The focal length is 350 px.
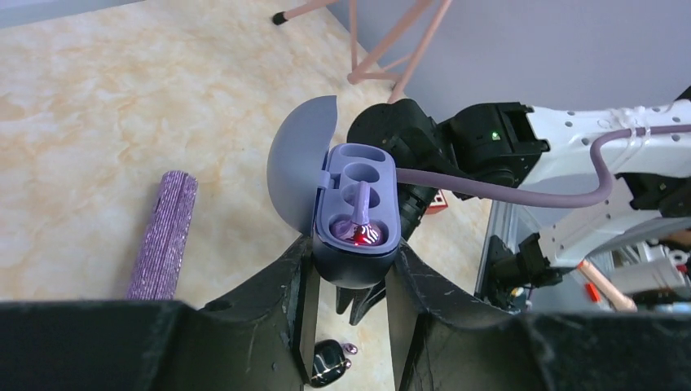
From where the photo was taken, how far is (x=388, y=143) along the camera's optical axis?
300mm

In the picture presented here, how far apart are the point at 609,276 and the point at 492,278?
0.68 m

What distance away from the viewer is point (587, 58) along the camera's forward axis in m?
0.70

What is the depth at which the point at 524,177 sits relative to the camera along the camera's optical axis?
339 millimetres

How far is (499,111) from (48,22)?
0.50 metres

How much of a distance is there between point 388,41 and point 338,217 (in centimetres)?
56.4

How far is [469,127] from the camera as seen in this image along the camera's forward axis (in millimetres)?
339

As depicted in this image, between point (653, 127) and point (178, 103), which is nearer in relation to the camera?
point (653, 127)

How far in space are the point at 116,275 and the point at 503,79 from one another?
798 millimetres

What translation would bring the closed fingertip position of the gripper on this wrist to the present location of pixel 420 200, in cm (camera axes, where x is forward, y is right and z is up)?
(21.3, 7.1, 1.4)

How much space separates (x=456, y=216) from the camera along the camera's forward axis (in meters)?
0.73

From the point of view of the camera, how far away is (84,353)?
32 millimetres

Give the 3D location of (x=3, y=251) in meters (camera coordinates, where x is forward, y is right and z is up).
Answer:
(0.284, -0.284, -0.046)

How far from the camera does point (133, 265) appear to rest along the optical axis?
0.34m

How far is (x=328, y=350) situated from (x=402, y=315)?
356 millimetres

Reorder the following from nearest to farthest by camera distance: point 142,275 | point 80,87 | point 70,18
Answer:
point 142,275, point 80,87, point 70,18

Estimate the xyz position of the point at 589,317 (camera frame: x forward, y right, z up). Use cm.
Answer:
(3.4, 2.3, -1.2)

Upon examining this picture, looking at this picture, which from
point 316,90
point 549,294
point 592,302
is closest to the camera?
point 316,90

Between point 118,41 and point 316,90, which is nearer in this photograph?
point 118,41

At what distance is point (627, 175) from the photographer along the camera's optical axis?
431mm

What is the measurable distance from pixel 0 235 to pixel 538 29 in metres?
0.87

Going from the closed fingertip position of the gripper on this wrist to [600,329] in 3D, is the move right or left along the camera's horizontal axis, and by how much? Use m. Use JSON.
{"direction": "right", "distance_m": 0.024}

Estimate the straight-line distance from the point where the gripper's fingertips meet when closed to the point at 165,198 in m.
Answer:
0.28

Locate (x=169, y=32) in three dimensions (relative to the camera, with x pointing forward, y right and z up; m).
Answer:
(0.488, -0.255, 0.228)

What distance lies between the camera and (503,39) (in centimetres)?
73.7

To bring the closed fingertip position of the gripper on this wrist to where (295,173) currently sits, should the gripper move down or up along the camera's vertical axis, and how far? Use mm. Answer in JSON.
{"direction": "up", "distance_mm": 26}

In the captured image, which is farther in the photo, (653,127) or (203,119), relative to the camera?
(203,119)
